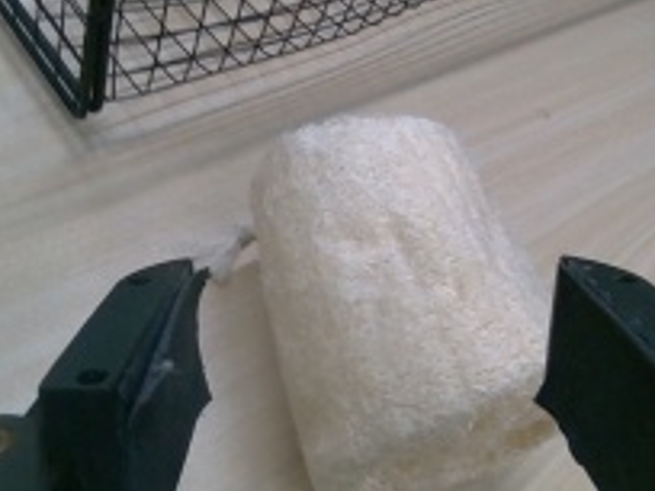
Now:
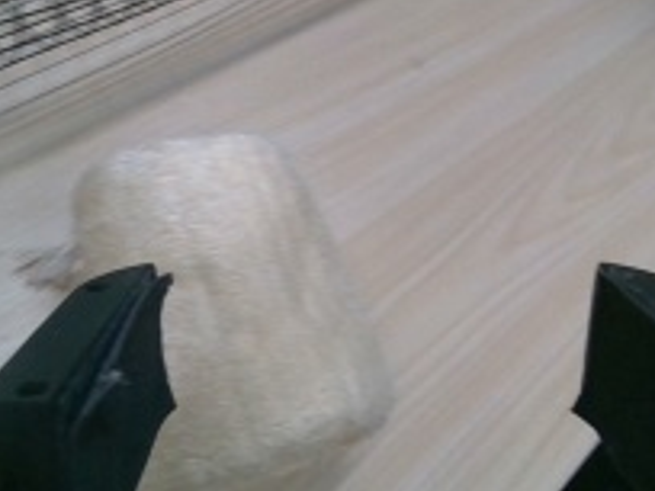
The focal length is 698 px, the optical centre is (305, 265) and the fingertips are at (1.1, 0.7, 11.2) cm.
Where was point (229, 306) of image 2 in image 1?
[428, 261]
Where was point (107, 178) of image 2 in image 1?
[296, 148]
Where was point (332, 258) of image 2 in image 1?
[511, 241]
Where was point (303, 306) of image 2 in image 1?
[499, 267]
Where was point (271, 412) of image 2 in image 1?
[483, 358]
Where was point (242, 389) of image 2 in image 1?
[449, 337]
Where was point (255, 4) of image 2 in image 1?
[389, 55]
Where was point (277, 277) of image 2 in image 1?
[473, 237]
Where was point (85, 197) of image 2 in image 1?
[269, 170]
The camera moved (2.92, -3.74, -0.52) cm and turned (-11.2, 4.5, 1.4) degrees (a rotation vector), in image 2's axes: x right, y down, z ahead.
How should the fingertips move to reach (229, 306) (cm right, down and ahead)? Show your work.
In image 1: (428, 261)
Lens distortion: small
Without the rotation = (428, 261) rotated by (11.2, -4.5, -1.4) degrees = (372, 121)
Shift in y = 121 - 306 = -185 px
Pixels from centre = 121 - 265 = -144 px
Depth = (focal length * move down - pixels from centre * move ahead) / shift = (698 * (-3.74) - (-144) * (-0.52)) / (-185) = (-2610.52 - 74.88) / (-185) = -2685.4 / (-185) = 14.5 cm
Right of the camera = (x - centre x) * depth / focal length = (229 - 305) * 14.5 / 698 = -1.6 cm
Down from the camera = (y - centre y) * depth / focal length = (306 - 265) * 14.5 / 698 = 0.9 cm
From the fingertips = (right, down, depth) - fingertips = (-1.6, 0.9, 14.5) - (1.1, 0.7, 11.2) = (-2.7, 0.2, 3.3) cm
If I closed now, would that point be between the fingertips? no
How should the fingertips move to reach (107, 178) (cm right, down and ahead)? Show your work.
In image 1: (296, 148)
Lens distortion: small
Without the rotation = (296, 148) rotated by (11.2, -4.5, -1.4) degrees = (234, 1)
Shift in y = 1 - 178 = -177 px
Pixels from centre = 1 - 265 = -264 px
Depth = (focal length * move down - pixels from centre * move ahead) / shift = (698 * (-3.74) - (-264) * (-0.52)) / (-177) = (-2610.52 - 137.28) / (-177) = -2747.8 / (-177) = 15.5 cm
Right of the camera = (x - centre x) * depth / focal length = (107 - 305) * 15.5 / 698 = -4.4 cm
Down from the camera = (y - centre y) * depth / focal length = (178 - 265) * 15.5 / 698 = -1.9 cm
From the fingertips = (right, down, depth) - fingertips = (-4.4, -1.9, 15.5) - (1.1, 0.7, 11.2) = (-5.5, -2.6, 4.3) cm
If I closed now, would that point be between the fingertips? no
